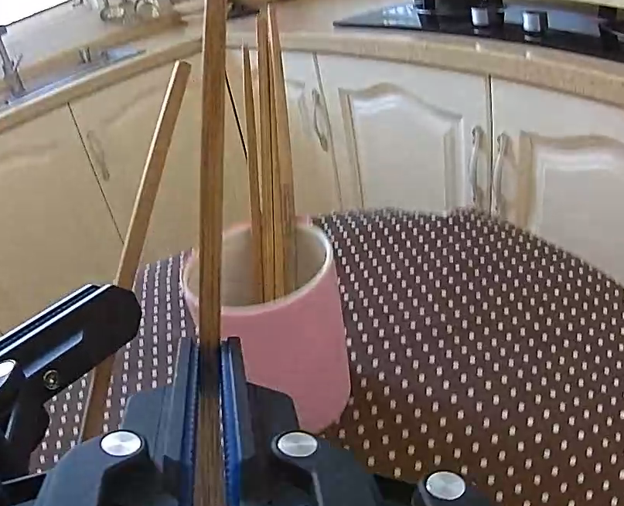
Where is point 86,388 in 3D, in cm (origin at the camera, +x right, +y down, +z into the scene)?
(-16.8, 10.7, 32.5)

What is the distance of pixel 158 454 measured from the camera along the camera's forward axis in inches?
2.95

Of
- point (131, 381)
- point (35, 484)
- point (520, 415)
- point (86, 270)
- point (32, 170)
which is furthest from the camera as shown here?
point (86, 270)

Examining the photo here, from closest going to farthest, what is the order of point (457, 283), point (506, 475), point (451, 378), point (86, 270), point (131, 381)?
1. point (506, 475)
2. point (451, 378)
3. point (131, 381)
4. point (457, 283)
5. point (86, 270)

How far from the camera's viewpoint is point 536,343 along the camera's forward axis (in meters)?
0.306

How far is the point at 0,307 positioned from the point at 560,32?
139.3 centimetres

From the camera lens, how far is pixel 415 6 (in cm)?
94.5

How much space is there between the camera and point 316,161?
1.123m

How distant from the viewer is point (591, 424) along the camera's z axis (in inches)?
9.65

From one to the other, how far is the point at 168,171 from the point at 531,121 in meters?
0.945

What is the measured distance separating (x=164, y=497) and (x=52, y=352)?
0.067 metres

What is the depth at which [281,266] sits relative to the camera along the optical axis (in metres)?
0.263

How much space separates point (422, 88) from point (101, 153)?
0.794 metres

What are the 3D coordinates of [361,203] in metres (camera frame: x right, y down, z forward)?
(0.112, -0.109, 1.064)

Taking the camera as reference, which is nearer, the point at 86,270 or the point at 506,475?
the point at 506,475

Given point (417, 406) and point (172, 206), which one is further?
point (172, 206)

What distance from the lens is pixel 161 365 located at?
0.342 meters

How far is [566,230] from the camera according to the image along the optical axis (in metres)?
0.660

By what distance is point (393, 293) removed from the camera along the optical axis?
37.4 cm

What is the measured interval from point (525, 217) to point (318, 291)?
598 mm

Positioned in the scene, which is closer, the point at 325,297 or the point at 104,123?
the point at 325,297

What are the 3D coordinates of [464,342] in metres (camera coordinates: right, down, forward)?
(0.108, 0.062, 0.319)

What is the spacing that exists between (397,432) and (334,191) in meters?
0.897
